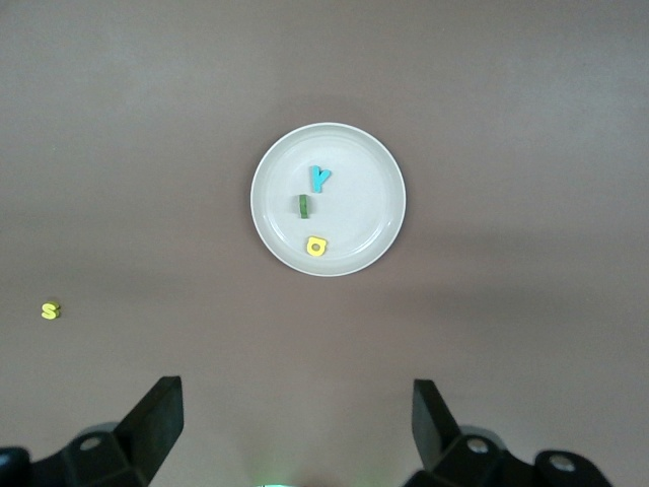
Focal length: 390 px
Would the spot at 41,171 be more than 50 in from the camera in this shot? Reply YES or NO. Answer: NO
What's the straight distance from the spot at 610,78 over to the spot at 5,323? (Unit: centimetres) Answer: The segment joining the spot at 610,78 and the spot at 5,323 has a length of 89.2 cm.
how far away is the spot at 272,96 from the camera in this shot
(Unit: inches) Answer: The estimated depth of the spot at 272,96 from the camera is 19.3 in.
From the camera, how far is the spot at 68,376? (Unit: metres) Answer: The spot at 68,376 has a depth from the camera of 0.597 m.
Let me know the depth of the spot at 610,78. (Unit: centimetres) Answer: From where the picture was taken, the spot at 610,78 is about 48.0 cm away.
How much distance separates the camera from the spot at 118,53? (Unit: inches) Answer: The distance between the lens and the spot at 118,53 is 18.9 in.
